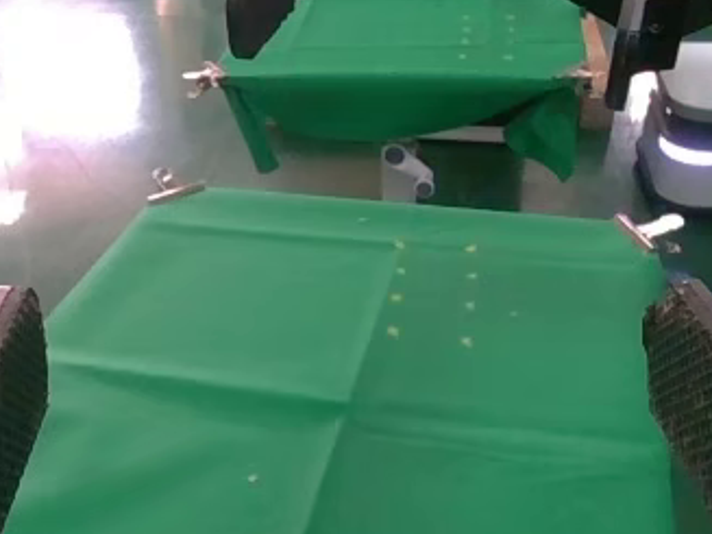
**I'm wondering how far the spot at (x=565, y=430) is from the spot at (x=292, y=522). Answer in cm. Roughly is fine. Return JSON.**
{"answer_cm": 27}

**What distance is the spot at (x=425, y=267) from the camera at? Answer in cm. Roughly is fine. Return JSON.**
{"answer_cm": 107}

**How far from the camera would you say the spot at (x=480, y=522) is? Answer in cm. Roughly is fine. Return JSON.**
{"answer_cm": 76}

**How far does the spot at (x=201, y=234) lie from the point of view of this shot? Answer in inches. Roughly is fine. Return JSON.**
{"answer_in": 44}

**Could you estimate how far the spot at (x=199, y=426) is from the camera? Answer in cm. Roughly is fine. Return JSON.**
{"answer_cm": 83}

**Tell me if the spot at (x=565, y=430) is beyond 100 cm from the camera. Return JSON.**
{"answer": false}

